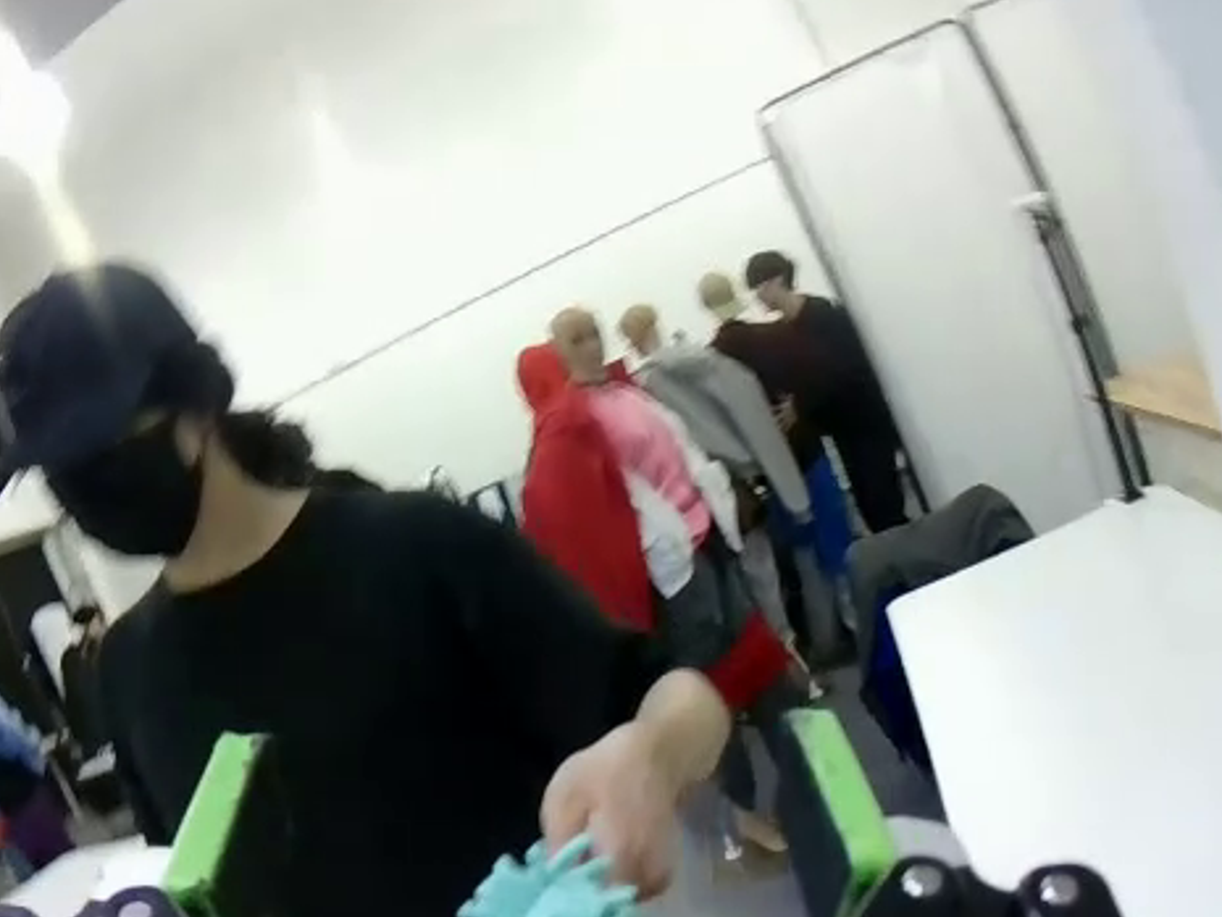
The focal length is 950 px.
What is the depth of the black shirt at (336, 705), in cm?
80.8
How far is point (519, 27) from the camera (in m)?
5.724
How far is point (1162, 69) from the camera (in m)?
0.956
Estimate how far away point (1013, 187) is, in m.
3.216
